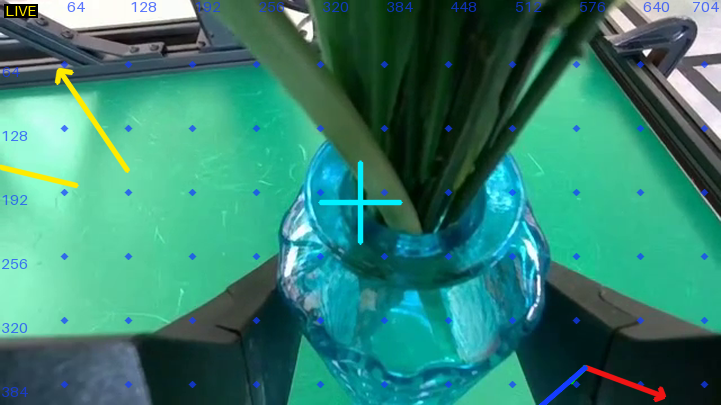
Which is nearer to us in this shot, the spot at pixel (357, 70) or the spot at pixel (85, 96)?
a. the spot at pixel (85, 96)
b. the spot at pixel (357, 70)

b

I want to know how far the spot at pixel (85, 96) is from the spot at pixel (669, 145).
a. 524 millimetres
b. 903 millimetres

a

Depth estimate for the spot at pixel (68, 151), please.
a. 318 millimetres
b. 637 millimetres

a

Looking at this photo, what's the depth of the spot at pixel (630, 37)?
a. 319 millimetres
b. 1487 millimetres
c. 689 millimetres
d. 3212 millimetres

a

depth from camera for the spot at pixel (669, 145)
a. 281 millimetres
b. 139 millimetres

a

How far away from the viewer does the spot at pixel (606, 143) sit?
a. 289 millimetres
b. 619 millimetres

a

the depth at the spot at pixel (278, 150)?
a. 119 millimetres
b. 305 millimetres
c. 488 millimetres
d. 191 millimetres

b

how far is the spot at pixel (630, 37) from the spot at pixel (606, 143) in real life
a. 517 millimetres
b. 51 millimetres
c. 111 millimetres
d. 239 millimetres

c

